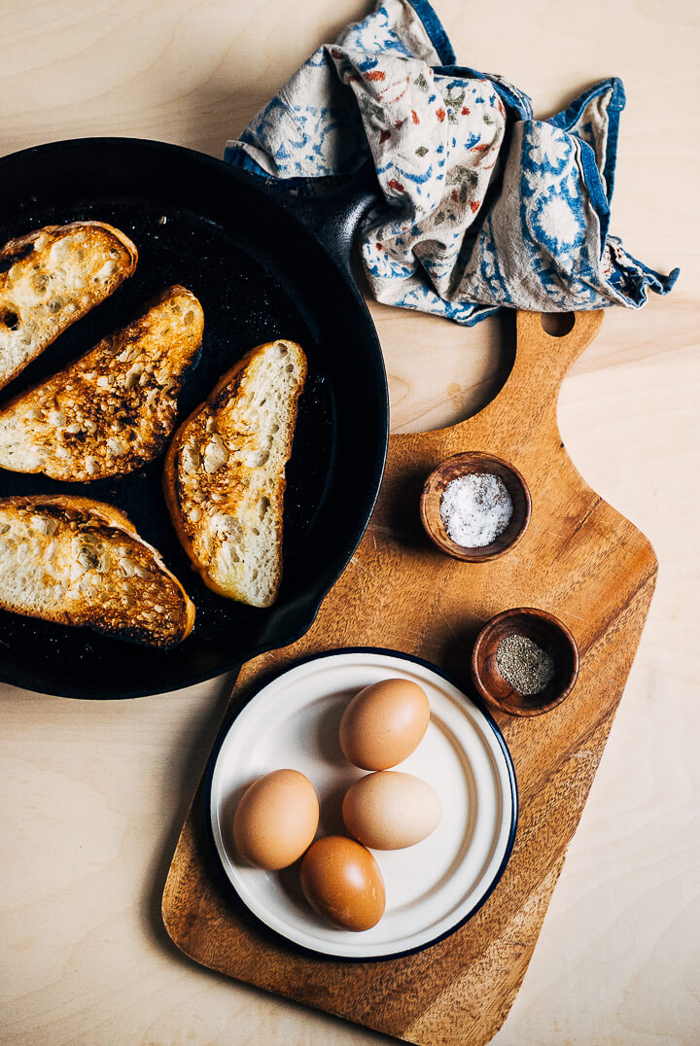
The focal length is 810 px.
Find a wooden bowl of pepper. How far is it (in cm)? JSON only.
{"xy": [524, 661], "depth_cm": 46.9}
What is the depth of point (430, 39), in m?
0.476
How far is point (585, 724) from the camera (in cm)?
47.5
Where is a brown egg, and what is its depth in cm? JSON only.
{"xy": [276, 819], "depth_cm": 43.3}
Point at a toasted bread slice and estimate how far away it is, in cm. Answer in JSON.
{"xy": [238, 473], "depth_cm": 47.8}
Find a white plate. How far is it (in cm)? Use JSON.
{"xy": [317, 755], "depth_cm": 47.3}
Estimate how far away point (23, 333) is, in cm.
48.1
